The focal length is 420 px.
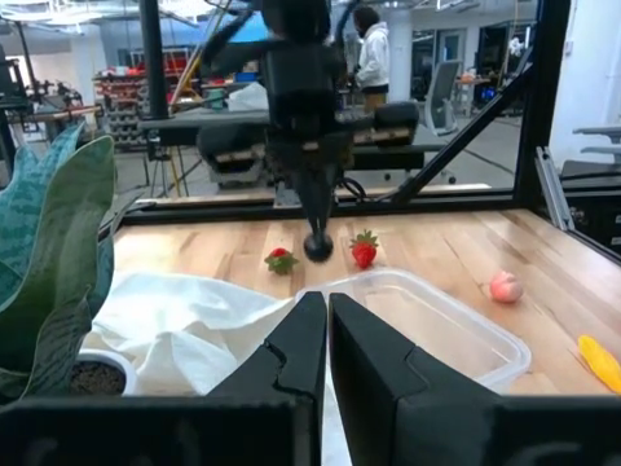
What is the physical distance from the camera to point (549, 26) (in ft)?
2.193

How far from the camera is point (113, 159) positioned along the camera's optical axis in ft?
0.546

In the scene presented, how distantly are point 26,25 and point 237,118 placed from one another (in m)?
4.267

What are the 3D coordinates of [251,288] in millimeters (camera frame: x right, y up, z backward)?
(-74, -69, -522)

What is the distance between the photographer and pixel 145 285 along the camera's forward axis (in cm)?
42.5

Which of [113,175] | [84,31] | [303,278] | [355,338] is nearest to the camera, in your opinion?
[355,338]

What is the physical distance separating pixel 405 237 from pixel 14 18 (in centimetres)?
487.6

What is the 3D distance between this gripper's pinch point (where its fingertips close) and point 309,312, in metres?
0.020

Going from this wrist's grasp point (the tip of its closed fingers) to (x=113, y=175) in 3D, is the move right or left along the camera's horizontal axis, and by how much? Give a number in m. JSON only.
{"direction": "left", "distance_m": 0.087}

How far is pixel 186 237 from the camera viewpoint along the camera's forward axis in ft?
2.220

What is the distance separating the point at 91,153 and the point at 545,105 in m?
0.754

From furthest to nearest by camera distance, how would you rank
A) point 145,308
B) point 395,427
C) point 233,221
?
point 233,221, point 145,308, point 395,427

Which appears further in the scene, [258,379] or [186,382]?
[186,382]

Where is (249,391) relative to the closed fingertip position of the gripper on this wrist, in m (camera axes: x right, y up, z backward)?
(-0.013, -0.002, 0.052)

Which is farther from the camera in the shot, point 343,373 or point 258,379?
point 343,373

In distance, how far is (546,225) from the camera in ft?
2.182

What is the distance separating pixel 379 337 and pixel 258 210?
0.674 meters

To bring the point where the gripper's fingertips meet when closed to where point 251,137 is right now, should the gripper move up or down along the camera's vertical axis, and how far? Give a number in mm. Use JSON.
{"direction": "up", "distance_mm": 102}

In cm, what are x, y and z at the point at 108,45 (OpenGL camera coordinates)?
(-206.0, 190.1, -413.9)

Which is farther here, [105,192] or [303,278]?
[303,278]

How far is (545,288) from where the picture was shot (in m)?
0.498

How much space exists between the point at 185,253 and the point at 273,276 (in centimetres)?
16.3

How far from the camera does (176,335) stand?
29.0 centimetres

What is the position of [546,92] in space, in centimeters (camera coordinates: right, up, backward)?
(38.7, 23.1, -70.7)

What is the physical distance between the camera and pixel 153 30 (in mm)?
1001

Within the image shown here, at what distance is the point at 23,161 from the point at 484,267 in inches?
20.04

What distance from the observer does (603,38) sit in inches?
127.52
